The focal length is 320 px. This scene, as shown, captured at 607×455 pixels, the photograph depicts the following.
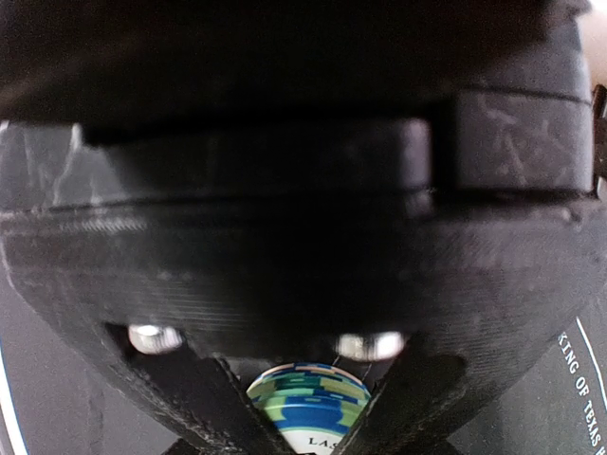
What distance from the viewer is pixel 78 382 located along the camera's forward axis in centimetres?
8.8

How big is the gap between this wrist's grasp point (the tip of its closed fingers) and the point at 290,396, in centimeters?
3.5

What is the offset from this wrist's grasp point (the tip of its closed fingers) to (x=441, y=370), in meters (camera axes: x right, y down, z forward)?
(0.015, -0.035, -0.059)

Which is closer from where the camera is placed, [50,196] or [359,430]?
[50,196]

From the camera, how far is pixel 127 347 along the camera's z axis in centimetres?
3.3

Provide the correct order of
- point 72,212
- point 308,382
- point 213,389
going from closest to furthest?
point 72,212
point 213,389
point 308,382

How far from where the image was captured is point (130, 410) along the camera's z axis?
0.288 feet

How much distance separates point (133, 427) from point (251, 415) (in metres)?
0.07

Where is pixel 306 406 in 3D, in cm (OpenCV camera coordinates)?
(0.0, 3.8, 6.1)

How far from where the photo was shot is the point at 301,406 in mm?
61

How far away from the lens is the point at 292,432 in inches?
2.42

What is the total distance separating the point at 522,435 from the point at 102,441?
16.4cm

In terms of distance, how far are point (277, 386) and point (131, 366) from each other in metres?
0.04

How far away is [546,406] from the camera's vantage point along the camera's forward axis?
0.10 m

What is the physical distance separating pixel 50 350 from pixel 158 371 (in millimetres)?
99

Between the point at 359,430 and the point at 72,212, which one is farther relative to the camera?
the point at 359,430

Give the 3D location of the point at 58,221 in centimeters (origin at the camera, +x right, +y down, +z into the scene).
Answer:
(-2.1, 0.0, 2.2)

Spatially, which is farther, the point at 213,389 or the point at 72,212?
the point at 213,389

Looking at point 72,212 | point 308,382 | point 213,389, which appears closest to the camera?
point 72,212

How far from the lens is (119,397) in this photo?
8.9cm

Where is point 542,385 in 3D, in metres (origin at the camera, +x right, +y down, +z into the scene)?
(0.105, 0.071, 0.104)

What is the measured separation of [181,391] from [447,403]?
36 millimetres

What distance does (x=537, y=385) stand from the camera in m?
0.10

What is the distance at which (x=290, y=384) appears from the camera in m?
0.07
